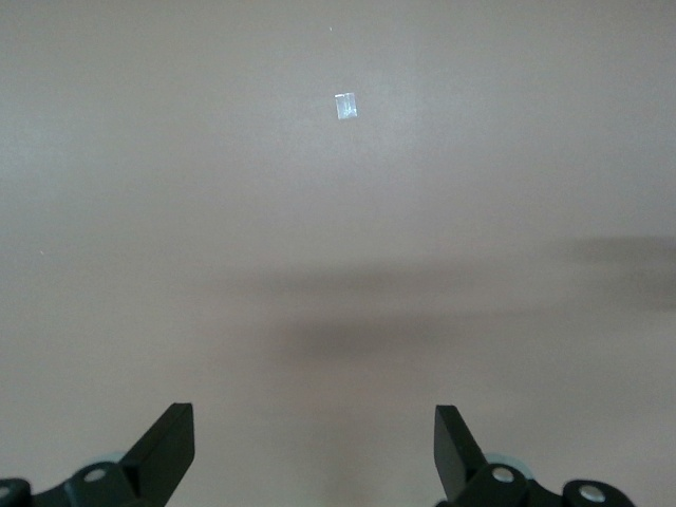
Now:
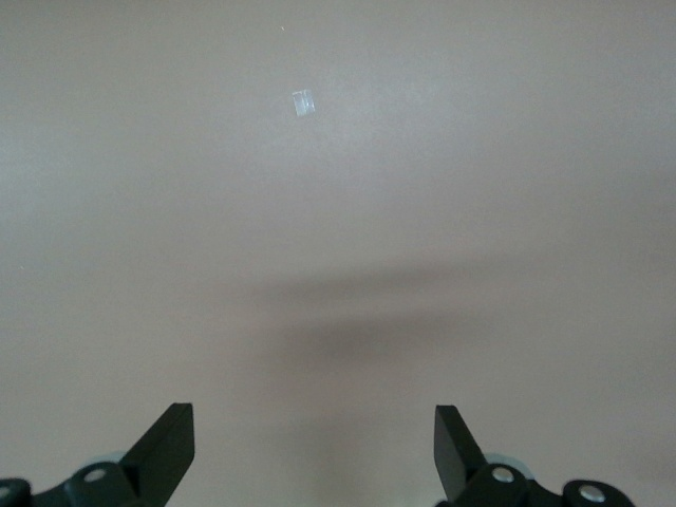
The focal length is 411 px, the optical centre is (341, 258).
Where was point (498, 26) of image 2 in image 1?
[549, 44]
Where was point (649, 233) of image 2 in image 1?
out of view
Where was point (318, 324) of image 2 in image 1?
[342, 331]
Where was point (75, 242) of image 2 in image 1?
[99, 231]
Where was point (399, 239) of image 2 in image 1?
[432, 251]
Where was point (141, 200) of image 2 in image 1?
[170, 192]
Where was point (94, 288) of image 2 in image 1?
[114, 279]
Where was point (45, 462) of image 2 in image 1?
[50, 452]
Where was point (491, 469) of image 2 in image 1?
on the gripper
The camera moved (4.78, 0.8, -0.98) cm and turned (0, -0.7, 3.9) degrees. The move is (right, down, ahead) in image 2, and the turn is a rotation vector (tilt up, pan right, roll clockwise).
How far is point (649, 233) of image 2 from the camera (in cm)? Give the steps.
In image 1: out of view, so can't triangulate
Depth ≈ 53.0 cm
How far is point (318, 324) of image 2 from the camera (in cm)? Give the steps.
In image 1: (342, 331)
Lens distortion: small
Without the rotation = (342, 331) rotated by (0, 0.7, -3.9) degrees = (352, 331)
Parallax in x = 352 − 318 = 34 px
Pixels from centre = 352 − 341 = 11 px
Depth = (focal length × move right − pixels from centre × move ahead) / parallax = (411 × 4.78 − 11 × (-0.98)) / 34 = (1964.58 − (-10.78)) / 34 = 1975.36 / 34 = 58.1 cm
